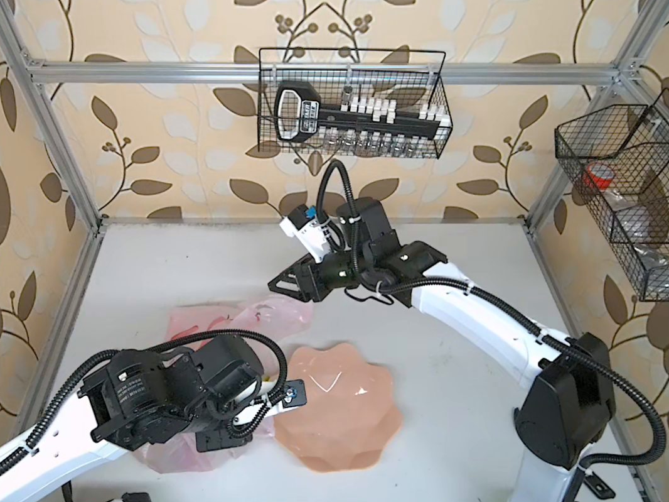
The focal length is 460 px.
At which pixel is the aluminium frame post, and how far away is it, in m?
(49, 112), 1.006 m
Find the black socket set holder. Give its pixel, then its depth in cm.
(300, 115), 85.7 cm
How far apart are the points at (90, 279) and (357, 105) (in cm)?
74.4
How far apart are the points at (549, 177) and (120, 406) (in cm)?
114.6
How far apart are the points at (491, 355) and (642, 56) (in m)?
0.754
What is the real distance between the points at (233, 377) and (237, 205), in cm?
78.9
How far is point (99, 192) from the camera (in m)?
1.202
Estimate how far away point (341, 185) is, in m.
0.623
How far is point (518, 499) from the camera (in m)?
0.631
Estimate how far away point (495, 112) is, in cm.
100.8
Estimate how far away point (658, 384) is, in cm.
85.6
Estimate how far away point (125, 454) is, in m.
0.430
